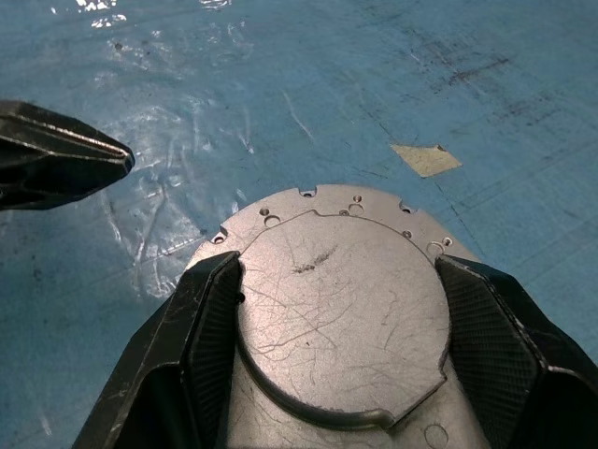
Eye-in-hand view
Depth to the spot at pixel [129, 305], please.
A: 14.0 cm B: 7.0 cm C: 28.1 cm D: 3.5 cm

A

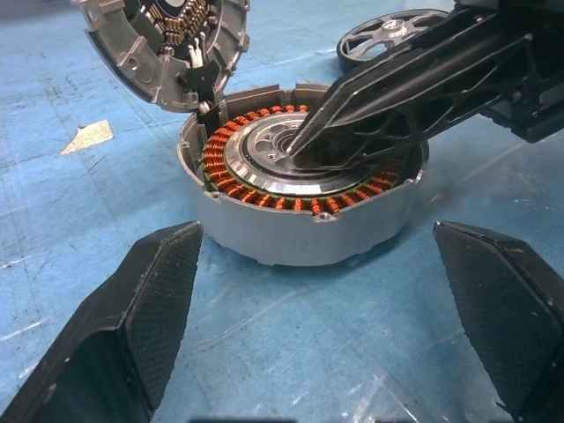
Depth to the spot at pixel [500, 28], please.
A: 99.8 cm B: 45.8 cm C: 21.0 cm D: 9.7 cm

D

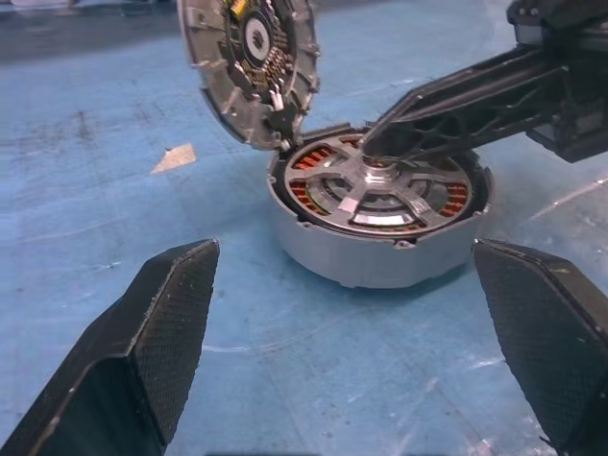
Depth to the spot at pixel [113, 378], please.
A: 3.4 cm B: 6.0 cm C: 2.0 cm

B

